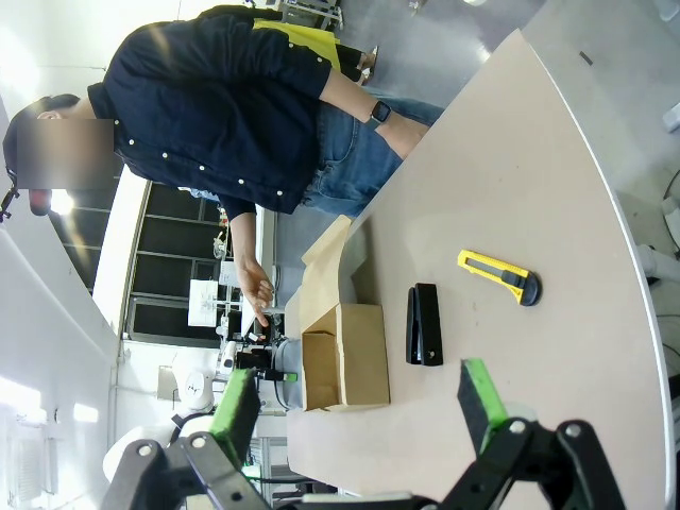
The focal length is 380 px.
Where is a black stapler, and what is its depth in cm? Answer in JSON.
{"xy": [423, 332], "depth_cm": 52.4}
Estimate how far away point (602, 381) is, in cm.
28.3
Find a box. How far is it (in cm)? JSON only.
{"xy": [343, 334], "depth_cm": 64.9}
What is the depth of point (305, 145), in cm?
78.7
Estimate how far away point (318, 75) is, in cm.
68.3
